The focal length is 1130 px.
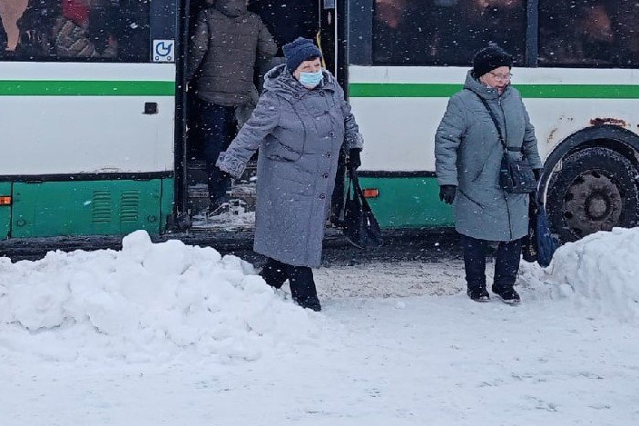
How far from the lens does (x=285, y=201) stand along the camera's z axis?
7513 mm

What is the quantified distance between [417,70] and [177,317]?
398 centimetres

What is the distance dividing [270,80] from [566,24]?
373cm

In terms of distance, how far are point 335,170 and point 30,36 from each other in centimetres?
273

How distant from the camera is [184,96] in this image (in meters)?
9.30

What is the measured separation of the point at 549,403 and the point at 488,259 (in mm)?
4582

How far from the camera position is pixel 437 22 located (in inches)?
387

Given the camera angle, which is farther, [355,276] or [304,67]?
[355,276]

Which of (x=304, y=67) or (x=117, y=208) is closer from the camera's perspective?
(x=304, y=67)

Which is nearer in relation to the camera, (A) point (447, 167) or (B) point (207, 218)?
(A) point (447, 167)

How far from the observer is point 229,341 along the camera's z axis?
6.60 meters

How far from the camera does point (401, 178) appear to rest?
9845 mm

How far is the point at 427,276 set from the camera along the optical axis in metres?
9.59

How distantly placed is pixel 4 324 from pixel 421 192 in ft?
14.1

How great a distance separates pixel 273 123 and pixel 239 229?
95.3 inches

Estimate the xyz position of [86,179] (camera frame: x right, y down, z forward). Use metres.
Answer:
(-1.86, -0.26, 8.96)

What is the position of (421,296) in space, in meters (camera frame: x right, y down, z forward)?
(0.77, 0.63, 8.70)

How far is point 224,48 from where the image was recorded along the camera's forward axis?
978cm

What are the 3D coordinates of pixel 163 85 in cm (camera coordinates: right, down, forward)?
(-126, -103, 913)

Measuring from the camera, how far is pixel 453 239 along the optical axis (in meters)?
11.4

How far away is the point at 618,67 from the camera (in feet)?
34.0
